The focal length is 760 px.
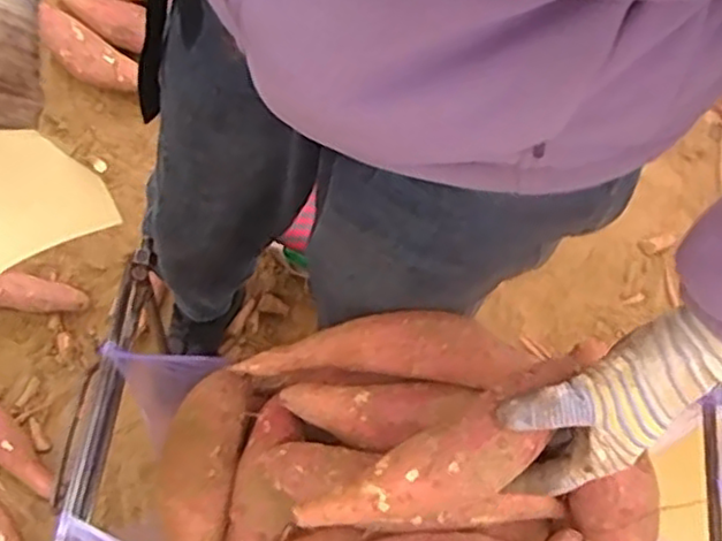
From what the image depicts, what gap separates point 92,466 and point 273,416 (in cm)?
14.8

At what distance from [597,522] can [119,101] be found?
1252 mm

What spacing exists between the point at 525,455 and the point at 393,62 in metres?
0.25

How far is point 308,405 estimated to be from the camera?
0.58 m

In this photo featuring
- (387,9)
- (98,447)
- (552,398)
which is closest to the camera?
(387,9)

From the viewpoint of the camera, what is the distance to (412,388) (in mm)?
596

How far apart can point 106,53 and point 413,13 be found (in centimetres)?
124.4

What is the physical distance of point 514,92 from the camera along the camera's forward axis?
354 mm

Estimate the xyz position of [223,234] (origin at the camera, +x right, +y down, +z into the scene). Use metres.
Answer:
(-0.143, -0.037, 0.782)

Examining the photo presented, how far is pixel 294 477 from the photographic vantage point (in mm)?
555

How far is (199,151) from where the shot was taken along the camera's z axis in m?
0.70

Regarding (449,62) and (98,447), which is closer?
(449,62)

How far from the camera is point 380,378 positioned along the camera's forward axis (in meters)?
0.61

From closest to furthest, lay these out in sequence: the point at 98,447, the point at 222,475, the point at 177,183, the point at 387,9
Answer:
the point at 387,9, the point at 98,447, the point at 222,475, the point at 177,183

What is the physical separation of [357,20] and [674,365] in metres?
0.26

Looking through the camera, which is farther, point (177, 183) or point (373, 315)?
point (177, 183)

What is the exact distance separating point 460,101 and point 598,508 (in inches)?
14.18

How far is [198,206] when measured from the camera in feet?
2.48

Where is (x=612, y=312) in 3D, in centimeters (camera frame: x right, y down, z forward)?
(45.5, 7.9, 142.3)

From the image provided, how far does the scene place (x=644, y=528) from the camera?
56.3cm

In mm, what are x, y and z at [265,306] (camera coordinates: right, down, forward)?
(-171, 65, 1340)

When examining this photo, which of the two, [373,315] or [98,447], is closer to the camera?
[98,447]

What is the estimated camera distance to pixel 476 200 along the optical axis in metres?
0.50
